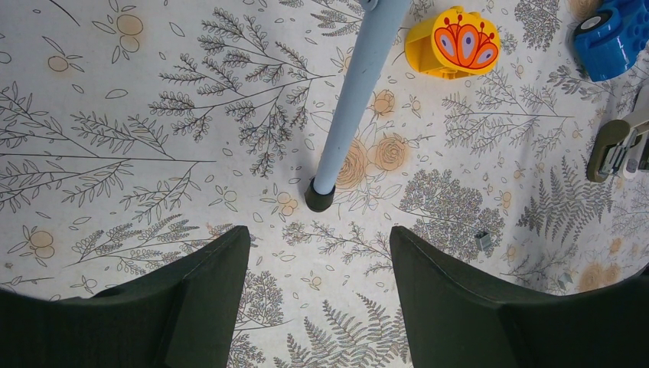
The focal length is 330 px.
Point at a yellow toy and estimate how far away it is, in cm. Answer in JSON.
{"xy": [451, 50], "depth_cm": 22.9}
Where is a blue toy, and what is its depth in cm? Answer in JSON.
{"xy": [611, 34], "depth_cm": 28.8}
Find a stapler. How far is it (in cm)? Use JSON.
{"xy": [621, 149], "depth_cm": 34.0}
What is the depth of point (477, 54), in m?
0.237
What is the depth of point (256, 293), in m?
0.239
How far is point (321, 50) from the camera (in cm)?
22.6
